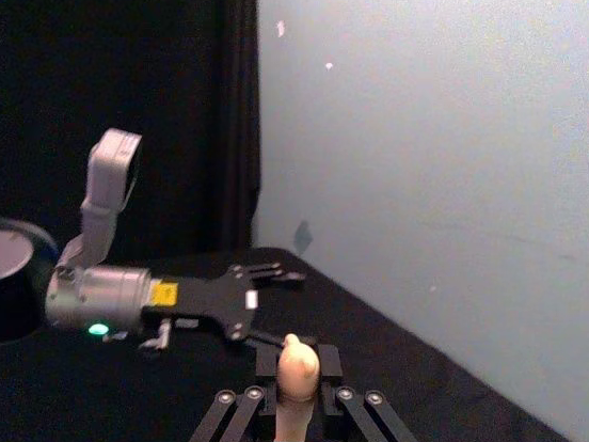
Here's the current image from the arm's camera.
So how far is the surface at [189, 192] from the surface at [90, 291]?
67.8 centimeters

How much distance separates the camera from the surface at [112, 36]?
83.7 centimeters

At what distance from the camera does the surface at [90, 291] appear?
33.1 centimeters

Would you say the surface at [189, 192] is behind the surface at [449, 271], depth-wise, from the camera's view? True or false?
True

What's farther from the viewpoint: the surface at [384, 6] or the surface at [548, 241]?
The surface at [384, 6]

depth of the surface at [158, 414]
41.1 centimeters

